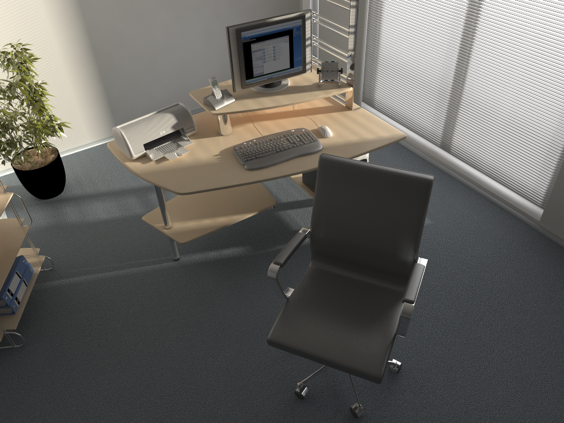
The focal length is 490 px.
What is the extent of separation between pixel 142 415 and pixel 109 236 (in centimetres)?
138

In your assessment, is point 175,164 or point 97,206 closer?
point 175,164

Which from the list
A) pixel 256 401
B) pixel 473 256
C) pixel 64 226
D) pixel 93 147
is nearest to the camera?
pixel 256 401

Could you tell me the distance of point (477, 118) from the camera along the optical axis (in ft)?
11.1

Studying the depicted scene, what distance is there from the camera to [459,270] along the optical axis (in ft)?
9.72

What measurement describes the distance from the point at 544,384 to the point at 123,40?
12.2 feet

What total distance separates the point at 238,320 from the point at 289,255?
2.85 feet

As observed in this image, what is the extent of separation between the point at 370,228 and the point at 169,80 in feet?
9.42

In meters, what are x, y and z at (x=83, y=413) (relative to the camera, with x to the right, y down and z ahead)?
(-0.96, 0.98, 2.36)

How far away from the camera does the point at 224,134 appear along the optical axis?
2.86 meters

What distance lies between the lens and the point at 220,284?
2.96 m

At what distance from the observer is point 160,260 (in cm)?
314

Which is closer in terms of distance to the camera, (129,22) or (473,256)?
(473,256)

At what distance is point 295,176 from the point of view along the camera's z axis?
3537 millimetres

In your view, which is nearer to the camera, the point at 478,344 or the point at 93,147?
the point at 478,344

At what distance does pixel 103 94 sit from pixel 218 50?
3.55 ft

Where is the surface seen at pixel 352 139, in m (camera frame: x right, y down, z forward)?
(0.40, -0.41, 2.78)

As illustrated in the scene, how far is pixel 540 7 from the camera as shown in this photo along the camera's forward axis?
2722 mm

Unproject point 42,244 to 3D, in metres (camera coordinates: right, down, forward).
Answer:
(-1.61, 0.22, 3.29)

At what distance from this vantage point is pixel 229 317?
9.07 feet

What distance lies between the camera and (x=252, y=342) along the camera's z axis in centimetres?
263

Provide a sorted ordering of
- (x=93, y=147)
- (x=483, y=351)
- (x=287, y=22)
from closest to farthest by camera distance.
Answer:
(x=483, y=351) → (x=287, y=22) → (x=93, y=147)

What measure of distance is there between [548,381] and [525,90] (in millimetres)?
1697
